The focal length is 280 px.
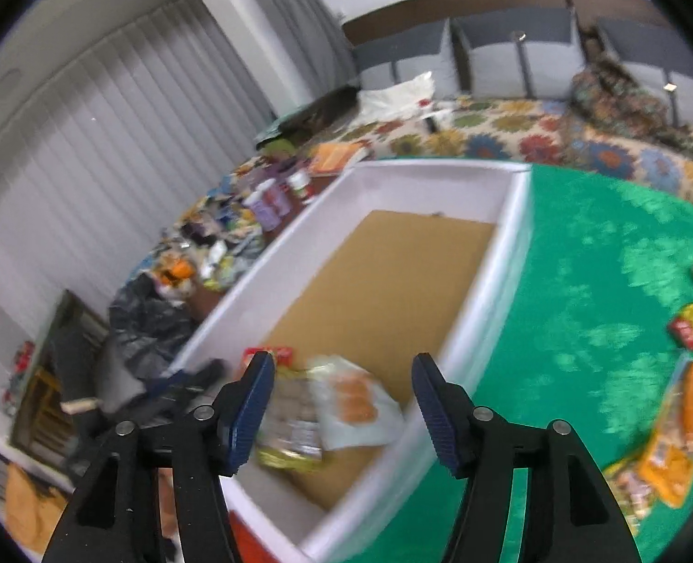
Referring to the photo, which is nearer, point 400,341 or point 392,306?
point 400,341

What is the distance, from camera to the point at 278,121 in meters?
1.501

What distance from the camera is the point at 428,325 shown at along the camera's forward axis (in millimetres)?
338

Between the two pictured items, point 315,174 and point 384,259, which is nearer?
point 384,259

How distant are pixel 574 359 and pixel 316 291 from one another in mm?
385

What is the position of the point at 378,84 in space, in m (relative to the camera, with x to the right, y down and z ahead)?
(0.173, -1.029, 1.218)

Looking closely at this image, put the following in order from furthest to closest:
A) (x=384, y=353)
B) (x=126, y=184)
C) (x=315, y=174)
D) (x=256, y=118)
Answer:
(x=256, y=118) > (x=126, y=184) > (x=315, y=174) > (x=384, y=353)

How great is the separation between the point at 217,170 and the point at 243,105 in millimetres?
739

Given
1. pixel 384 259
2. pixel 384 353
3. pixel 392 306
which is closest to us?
pixel 384 353

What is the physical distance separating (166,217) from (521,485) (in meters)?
2.793

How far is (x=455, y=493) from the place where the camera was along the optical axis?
197 mm

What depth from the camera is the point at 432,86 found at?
1027mm

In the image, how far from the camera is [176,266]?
0.817m

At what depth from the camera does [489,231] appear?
1.293 feet

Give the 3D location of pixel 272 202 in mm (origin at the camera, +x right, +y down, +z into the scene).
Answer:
(-232, -249, 845)

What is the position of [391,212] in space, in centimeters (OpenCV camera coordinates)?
(8.5, -13.1, 52.5)

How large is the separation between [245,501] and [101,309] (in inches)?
106.24

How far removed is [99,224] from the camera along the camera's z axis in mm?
1715

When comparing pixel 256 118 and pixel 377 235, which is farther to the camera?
pixel 256 118

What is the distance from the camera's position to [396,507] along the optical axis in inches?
8.14

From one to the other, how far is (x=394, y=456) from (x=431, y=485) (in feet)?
0.312

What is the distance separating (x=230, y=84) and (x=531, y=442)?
3.139m

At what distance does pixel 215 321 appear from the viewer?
1.266ft
